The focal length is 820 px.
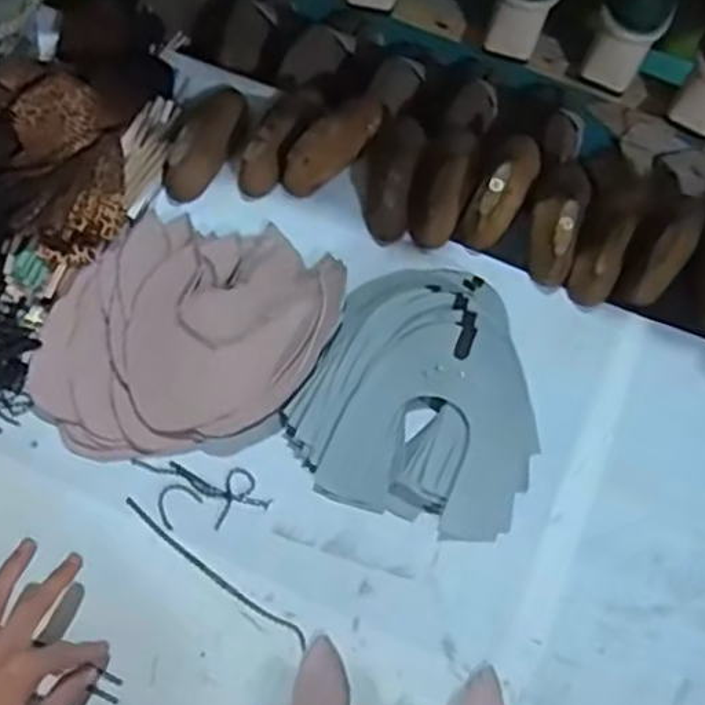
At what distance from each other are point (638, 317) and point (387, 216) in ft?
0.837

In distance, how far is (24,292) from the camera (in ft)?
2.411

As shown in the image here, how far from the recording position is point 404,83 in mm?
967

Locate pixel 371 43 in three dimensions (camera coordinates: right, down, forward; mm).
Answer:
(23, -398, 1079)

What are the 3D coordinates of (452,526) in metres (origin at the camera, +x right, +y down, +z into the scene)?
(0.082, 0.144, 0.674)

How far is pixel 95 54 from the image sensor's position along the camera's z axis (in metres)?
0.842

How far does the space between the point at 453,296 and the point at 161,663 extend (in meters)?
0.375

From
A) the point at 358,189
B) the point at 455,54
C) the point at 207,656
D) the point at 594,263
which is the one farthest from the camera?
the point at 455,54

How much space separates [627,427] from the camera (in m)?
0.733

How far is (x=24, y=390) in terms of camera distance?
70.8cm

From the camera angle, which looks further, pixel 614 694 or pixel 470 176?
pixel 470 176

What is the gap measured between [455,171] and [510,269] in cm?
10.6

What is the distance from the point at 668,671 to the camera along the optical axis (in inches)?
25.23

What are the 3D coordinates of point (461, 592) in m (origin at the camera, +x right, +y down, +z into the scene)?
(0.088, 0.194, 0.659)

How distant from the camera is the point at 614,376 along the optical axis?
75.4 centimetres

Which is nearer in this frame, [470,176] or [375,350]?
[375,350]

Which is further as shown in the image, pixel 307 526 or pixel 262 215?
pixel 262 215

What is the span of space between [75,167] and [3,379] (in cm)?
20.0

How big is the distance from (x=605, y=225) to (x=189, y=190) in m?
0.402

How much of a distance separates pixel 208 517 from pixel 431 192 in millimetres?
362

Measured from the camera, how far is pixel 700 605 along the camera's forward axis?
664mm

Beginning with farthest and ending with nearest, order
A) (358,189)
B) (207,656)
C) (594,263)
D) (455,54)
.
(455,54) > (358,189) > (594,263) > (207,656)

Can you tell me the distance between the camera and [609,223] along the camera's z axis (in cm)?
78.2
